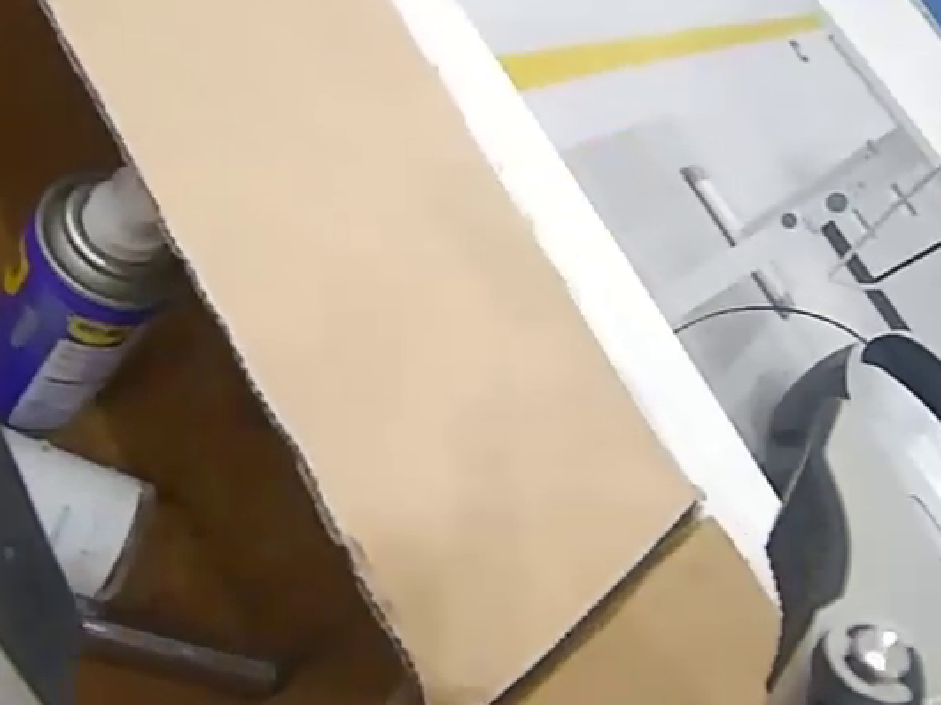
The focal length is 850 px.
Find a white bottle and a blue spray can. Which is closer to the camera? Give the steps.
White bottle: at (89, 511), depth ~ 26.2 cm
Blue spray can: at (89, 277), depth ~ 22.7 cm
Depths: 22.7 < 26.2
Answer: blue spray can
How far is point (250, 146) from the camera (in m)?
0.195
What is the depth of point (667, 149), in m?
2.357
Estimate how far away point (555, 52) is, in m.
2.271
